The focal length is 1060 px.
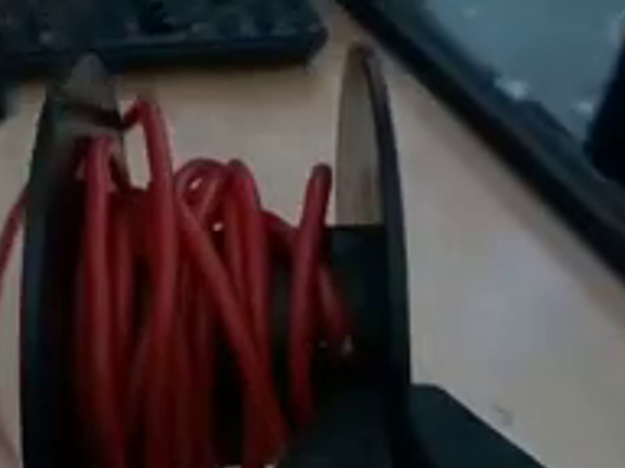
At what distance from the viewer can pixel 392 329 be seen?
10.7 cm

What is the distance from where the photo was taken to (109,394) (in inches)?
4.40

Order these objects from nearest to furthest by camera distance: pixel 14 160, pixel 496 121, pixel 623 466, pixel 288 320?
pixel 288 320 < pixel 623 466 < pixel 14 160 < pixel 496 121

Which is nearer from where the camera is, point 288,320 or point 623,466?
point 288,320

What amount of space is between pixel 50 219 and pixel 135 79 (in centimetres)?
40.0

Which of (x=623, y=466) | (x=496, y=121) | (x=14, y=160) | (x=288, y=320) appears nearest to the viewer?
(x=288, y=320)

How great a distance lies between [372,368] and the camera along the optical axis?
0.110 metres

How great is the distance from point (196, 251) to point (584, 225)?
0.363 metres

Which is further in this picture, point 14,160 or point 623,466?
point 14,160

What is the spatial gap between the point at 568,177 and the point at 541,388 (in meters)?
0.113

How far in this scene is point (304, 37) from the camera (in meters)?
0.521

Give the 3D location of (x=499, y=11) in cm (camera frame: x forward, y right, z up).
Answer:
(226.8, 39.7, 47.4)

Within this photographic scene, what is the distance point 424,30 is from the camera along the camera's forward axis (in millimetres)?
540

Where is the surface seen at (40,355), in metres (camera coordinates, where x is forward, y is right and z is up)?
(0.105, -0.027, -0.012)

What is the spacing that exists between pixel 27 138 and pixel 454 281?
19.4 cm

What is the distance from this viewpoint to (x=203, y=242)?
0.387 feet

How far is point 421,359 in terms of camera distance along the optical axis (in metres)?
0.395

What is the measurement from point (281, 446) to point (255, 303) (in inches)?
0.62

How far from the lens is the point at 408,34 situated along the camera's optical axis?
1.763 ft

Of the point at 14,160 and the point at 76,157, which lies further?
the point at 14,160

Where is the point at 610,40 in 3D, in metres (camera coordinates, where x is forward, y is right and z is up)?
(2.235, 0.623, 0.406)

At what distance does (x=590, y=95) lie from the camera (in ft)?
6.759
